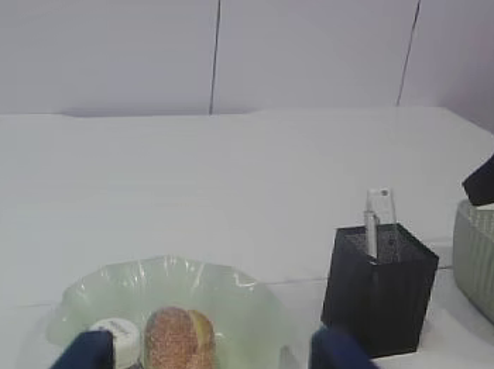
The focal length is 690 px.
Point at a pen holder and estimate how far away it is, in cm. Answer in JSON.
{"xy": [377, 296], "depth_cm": 64.2}
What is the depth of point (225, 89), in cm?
132.1
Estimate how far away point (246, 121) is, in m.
1.298
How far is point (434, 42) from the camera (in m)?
1.393
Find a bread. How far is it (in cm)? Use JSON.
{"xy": [179, 342], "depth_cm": 58.2}
